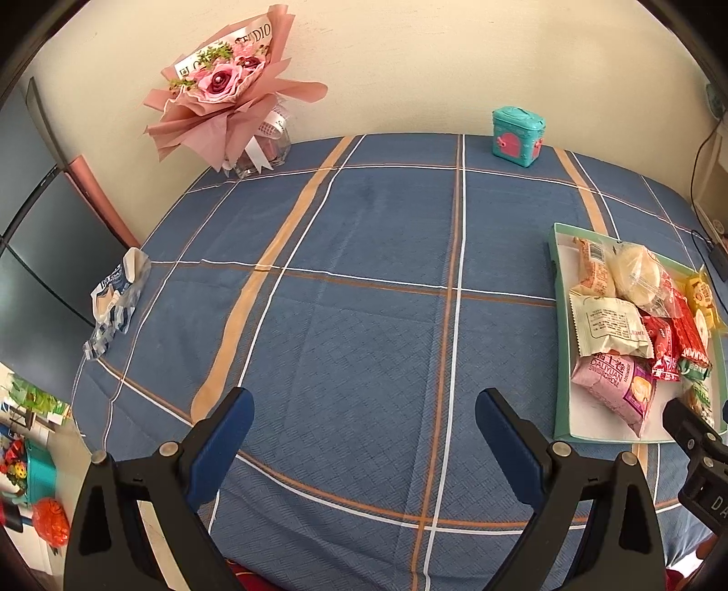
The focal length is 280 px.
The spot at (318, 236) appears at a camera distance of 14 in.
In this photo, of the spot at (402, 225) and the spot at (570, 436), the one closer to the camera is the spot at (570, 436).
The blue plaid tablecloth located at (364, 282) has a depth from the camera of 12 in.
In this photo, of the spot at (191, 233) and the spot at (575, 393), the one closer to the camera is the spot at (575, 393).
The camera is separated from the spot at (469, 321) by 10 in.
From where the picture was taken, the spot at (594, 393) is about 7 in away.
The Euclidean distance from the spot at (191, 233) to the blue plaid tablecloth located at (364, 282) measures 14 in.
